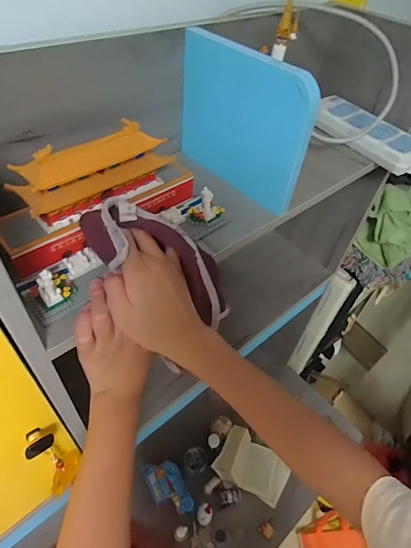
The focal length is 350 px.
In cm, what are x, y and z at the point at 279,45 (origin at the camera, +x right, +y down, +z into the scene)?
(9.4, -28.8, 44.3)

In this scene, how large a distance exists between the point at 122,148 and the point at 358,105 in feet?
1.527

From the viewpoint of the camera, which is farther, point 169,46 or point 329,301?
point 329,301

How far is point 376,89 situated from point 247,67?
32.3 cm

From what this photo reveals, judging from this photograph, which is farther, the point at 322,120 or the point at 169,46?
the point at 322,120

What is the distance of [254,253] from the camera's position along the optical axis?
0.822 metres

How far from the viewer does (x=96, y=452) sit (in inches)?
12.04

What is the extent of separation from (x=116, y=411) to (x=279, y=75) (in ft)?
1.219

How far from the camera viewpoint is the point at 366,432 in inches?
75.91

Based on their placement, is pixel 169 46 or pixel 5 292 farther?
pixel 169 46

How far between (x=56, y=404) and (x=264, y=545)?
840 millimetres

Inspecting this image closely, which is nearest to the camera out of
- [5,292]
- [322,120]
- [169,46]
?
[5,292]

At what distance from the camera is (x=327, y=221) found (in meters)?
0.802

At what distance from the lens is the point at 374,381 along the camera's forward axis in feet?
5.746

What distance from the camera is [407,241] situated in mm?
815

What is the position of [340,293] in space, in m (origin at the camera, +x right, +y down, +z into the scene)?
(0.356, 0.051, 0.924)

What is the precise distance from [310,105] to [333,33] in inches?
13.72

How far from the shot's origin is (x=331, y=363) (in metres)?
1.913

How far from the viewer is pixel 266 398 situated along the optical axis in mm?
337

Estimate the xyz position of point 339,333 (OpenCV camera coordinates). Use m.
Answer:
(0.487, 0.218, 1.277)

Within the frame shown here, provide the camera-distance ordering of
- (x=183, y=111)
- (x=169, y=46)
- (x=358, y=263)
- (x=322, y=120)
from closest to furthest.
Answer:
(x=169, y=46)
(x=183, y=111)
(x=322, y=120)
(x=358, y=263)

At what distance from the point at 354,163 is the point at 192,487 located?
0.878 m

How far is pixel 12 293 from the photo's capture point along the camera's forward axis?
0.790 feet
